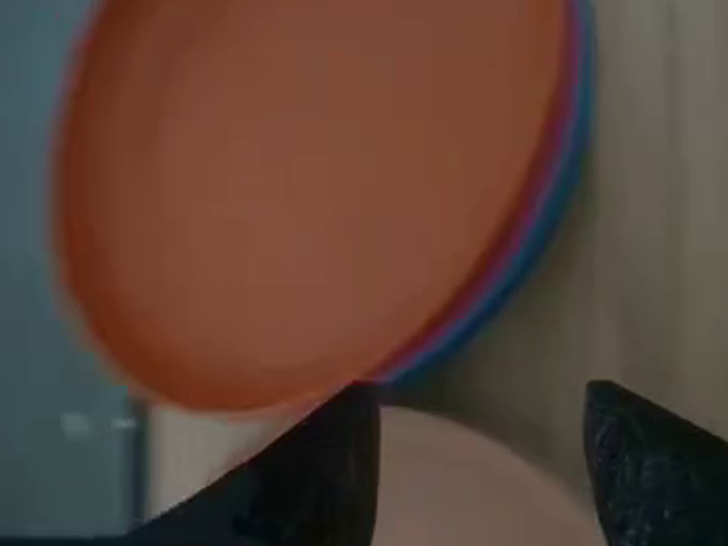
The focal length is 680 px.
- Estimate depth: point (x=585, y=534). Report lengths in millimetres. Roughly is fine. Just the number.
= 178
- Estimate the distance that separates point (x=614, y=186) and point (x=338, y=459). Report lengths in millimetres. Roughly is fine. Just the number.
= 190
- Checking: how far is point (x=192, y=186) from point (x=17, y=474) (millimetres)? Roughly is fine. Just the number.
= 1774
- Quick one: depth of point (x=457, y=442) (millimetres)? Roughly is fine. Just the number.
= 201
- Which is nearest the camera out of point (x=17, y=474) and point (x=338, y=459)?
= point (x=338, y=459)
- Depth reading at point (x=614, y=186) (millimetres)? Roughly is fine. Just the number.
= 235
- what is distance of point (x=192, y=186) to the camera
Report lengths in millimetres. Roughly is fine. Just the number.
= 251
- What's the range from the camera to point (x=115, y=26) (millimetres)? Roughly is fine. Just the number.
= 259
